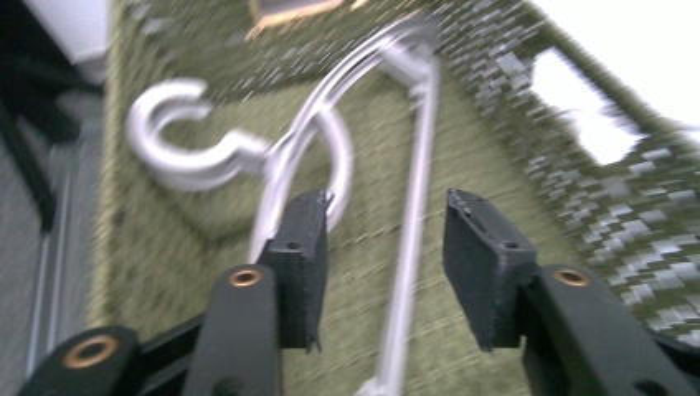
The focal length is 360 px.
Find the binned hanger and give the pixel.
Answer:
[342, 157]

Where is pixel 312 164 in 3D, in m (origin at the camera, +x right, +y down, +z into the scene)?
(-0.032, -0.028, 0.301)

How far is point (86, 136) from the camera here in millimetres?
1154

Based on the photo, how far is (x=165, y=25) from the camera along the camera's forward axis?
276 mm

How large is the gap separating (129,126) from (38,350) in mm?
943

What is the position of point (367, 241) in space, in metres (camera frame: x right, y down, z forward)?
(0.012, 0.032, 0.262)

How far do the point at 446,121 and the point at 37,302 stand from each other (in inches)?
42.14

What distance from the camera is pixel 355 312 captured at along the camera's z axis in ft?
0.77

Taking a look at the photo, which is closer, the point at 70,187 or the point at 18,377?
the point at 18,377

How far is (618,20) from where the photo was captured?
0.39 meters

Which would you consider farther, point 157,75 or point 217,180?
point 157,75

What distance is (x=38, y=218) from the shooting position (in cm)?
99.7

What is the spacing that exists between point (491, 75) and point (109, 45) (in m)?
0.26

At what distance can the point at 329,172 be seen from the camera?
0.971ft

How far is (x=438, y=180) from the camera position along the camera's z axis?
0.28 meters

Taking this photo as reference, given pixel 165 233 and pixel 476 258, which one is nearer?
pixel 476 258

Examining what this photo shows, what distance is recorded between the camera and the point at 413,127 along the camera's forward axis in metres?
0.32

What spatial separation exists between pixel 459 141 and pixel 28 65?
120.1 centimetres
